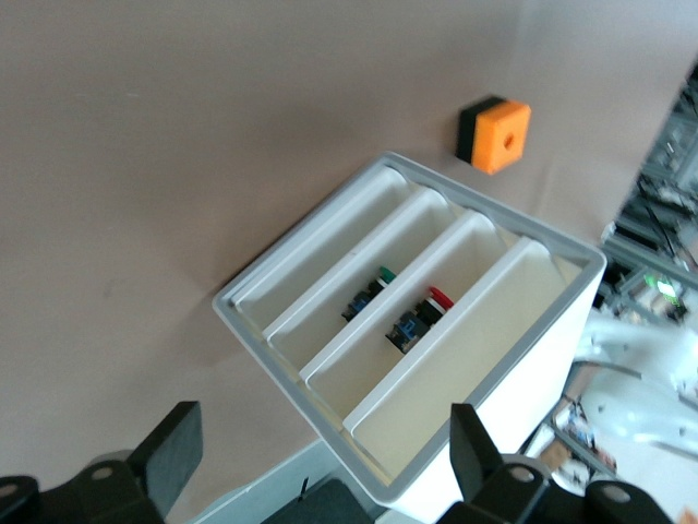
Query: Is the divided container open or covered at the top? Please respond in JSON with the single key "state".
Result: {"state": "open"}
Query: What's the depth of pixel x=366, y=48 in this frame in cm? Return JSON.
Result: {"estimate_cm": 44.0}
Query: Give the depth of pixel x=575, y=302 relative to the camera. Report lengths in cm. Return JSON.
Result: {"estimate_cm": 35.7}
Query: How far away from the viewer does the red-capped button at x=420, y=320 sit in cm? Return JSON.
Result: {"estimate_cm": 45.6}
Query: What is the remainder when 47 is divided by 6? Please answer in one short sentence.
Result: The remainder is 5.
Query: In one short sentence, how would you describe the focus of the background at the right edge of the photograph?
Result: The background at the right edge appears somewhat blurred.
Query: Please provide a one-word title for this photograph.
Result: Compartments
